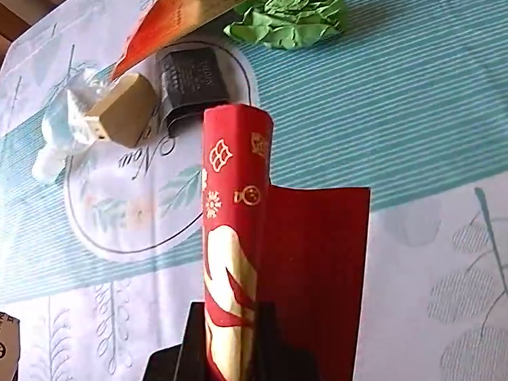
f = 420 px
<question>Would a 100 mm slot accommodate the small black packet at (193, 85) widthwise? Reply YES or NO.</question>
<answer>YES</answer>
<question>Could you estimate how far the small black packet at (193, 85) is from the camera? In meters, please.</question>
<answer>0.288 m</answer>
